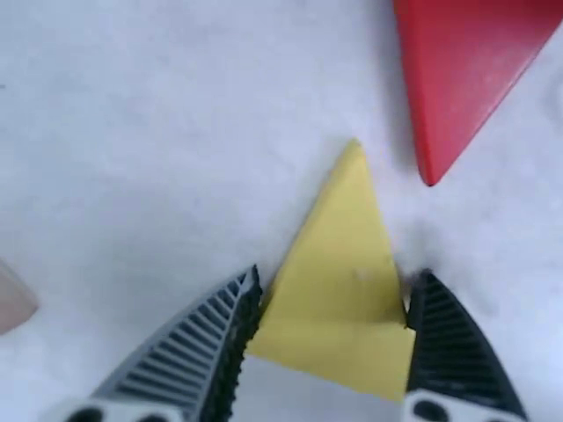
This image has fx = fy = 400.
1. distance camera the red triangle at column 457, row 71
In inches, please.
3.3
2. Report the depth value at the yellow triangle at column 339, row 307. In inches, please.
4.5
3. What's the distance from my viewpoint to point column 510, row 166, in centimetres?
9.9
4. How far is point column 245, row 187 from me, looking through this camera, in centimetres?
10.3
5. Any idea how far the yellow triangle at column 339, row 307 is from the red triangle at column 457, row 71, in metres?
0.067
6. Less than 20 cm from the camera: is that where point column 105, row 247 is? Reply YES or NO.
YES.
